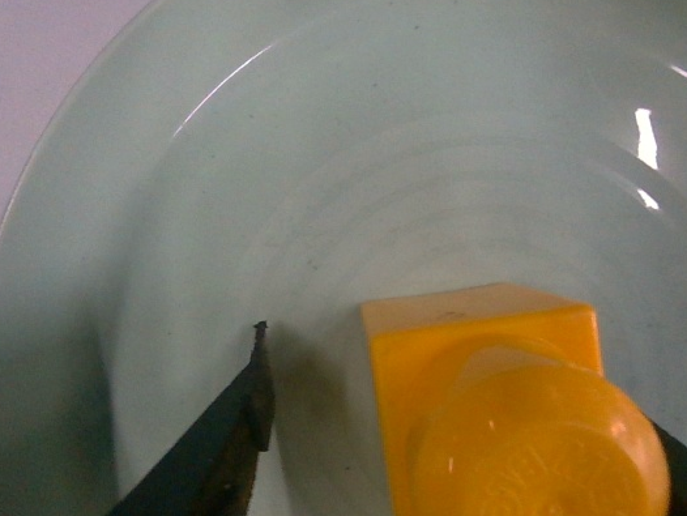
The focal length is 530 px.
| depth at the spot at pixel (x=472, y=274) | 4.1 inches |
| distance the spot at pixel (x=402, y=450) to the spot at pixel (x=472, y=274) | 1.6 inches |
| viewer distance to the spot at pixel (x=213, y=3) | 3.6 inches |
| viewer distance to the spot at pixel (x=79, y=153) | 3.6 inches |
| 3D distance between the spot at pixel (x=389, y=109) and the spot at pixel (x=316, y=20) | 0.9 inches |
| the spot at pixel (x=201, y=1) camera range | 3.6 inches |
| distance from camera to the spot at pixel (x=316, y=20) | 3.9 inches |
